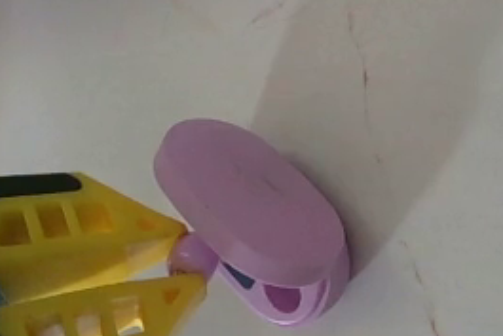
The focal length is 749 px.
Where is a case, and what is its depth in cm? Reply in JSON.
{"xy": [266, 234], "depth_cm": 18.9}
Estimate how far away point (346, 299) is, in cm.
23.1
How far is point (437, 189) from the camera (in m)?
0.20
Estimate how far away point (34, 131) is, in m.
0.34
